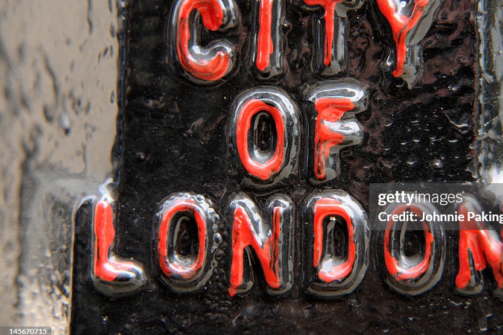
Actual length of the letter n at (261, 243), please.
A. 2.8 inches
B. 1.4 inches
B
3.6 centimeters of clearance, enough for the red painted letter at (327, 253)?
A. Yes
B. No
A
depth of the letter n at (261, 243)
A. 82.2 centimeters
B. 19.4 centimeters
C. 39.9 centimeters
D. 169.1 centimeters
B
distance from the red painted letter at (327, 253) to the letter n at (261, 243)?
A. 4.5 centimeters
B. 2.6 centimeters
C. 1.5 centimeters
B
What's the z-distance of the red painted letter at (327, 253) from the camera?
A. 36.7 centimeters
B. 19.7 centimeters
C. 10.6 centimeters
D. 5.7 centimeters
B
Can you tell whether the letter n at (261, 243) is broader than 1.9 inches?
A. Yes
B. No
B
